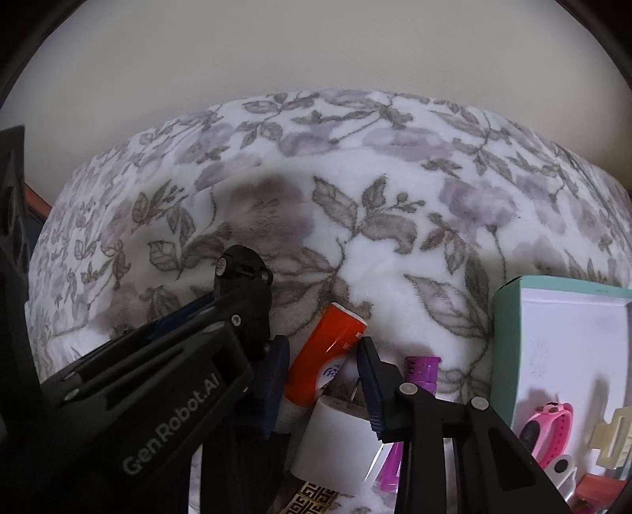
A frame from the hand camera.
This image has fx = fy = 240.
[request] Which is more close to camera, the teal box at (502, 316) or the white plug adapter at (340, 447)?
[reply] the white plug adapter
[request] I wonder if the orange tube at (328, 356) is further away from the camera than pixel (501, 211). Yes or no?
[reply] no
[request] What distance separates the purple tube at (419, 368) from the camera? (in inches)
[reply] 4.3in
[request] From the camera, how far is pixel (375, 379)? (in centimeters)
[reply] 7.9cm
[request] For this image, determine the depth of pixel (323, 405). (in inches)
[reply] 3.6in
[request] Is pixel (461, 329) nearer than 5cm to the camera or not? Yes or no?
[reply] no
